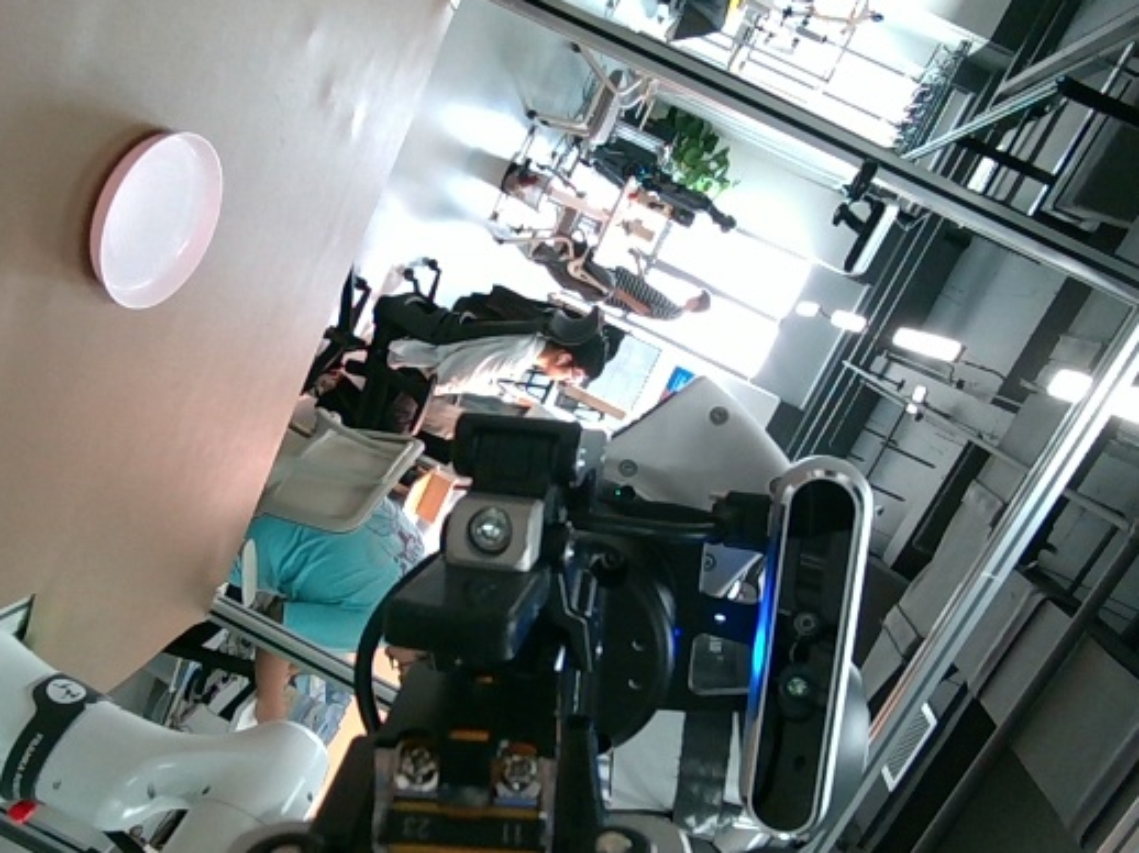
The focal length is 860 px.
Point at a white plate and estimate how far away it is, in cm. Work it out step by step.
Pixel: (159, 201)
Edges: (126, 306), (183, 133)
Size in the image = sqrt((183 - 126)^2 + (306 - 133)^2) = 182 px
Physical size: about 18.2 cm
Depth = focal length * physical size / size in the image = 860 * 18.2 / 182 = 86.0 cm
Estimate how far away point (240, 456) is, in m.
1.400
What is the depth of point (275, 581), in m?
1.881
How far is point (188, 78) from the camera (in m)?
0.812
